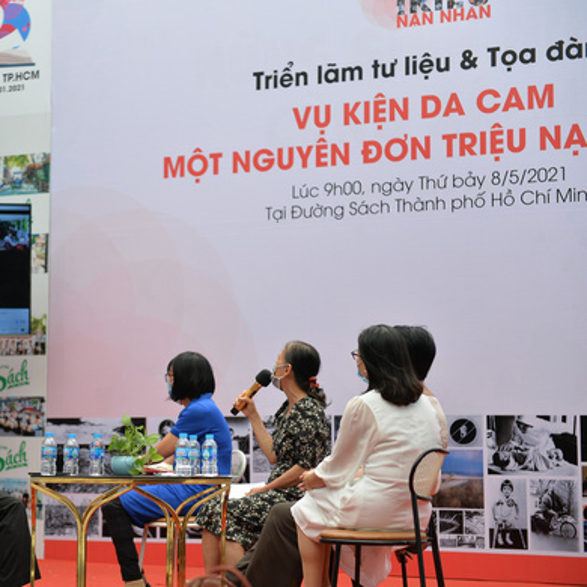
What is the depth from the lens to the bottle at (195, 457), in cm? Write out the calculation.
Edges: (194, 434), (196, 475)
Real size parallel to the image plane ≈ 17.0 cm
Size in the image = √((196 − 194)² + (475 − 434)²) = 41 px
Focal length ≈ 1710 px
Depth = focal length × real size ÷ size in the image = 1710 × 17.0 ÷ 41 = 709.0 cm
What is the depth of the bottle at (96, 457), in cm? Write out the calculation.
Edges: (96, 433), (96, 476)
Real size parallel to the image plane ≈ 18.1 cm
Size in the image = 476 − 433 = 43 px
Depth = focal length × real size ÷ size in the image = 1710 × 18.1 ÷ 43 = 719.8 cm
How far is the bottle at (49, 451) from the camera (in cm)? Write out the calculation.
Edges: (49, 432), (48, 476)
Real size parallel to the image plane ≈ 18.2 cm
Size in the image = √((49 − 48)² + (476 − 432)²) = 44 px
Depth = focal length × real size ÷ size in the image = 1710 × 18.2 ÷ 44 = 707.3 cm
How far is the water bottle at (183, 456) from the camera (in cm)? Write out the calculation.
Edges: (182, 432), (182, 475)
Real size parallel to the image plane ≈ 17.7 cm
Size in the image = 475 − 432 = 43 px
Depth = focal length × real size ÷ size in the image = 1710 × 17.7 ÷ 43 = 703.9 cm
